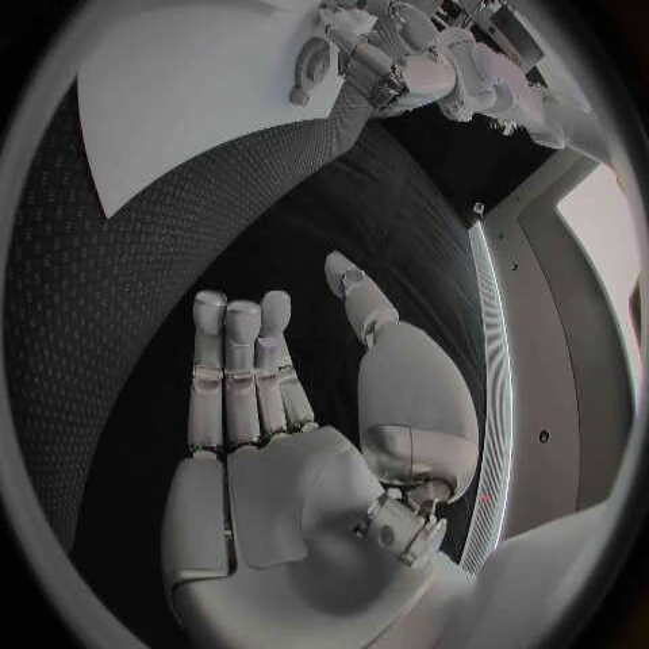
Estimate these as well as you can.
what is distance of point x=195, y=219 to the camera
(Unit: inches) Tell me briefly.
The estimated depth of point x=195, y=219 from the camera is 6.7in.
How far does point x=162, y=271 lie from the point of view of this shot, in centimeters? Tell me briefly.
In camera coordinates, point x=162, y=271 has a depth of 15.8cm.
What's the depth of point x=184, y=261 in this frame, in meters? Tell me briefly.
From where the picture was taken, point x=184, y=261 is about 0.189m away.
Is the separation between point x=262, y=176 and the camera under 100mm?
no
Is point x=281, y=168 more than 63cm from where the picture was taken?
no
